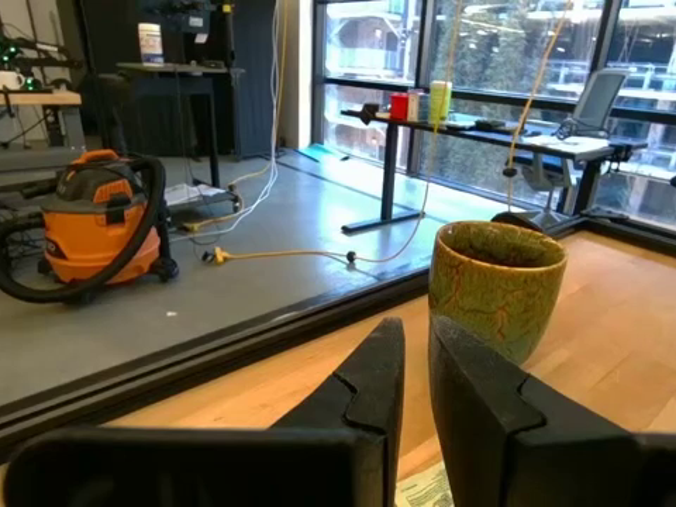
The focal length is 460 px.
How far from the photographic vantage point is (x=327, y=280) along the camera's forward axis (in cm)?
261.7

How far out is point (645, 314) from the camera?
1.599 ft

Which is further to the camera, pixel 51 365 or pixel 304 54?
pixel 304 54

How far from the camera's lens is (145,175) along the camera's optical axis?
8.125 feet

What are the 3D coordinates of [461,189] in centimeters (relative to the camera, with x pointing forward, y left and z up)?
(395.9, -108.9, 56.3)

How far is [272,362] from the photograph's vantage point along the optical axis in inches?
15.38

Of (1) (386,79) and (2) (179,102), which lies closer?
(2) (179,102)

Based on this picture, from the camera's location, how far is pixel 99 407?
322 mm

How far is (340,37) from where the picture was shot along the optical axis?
4892mm

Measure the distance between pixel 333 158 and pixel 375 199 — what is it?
1.490 metres

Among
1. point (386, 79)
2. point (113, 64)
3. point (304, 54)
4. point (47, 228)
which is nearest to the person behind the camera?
point (47, 228)

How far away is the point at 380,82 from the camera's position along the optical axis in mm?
4659

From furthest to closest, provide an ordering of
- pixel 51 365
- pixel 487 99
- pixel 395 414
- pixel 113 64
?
1. pixel 487 99
2. pixel 113 64
3. pixel 51 365
4. pixel 395 414

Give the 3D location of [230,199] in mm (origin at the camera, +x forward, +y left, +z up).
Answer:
(3581, 825, 418)

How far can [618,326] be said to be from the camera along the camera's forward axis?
1.518ft

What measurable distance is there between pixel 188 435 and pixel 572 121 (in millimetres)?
3285

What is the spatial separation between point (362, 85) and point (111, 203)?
3.306 meters

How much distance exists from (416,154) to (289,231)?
1687 millimetres

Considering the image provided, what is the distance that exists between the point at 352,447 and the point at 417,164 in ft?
14.625

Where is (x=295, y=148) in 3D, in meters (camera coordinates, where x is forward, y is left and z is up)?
(5.583, 0.510, 1.271)

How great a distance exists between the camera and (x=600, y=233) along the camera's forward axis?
737mm

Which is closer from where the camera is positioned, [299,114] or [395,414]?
[395,414]

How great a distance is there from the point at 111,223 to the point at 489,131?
194.2 centimetres
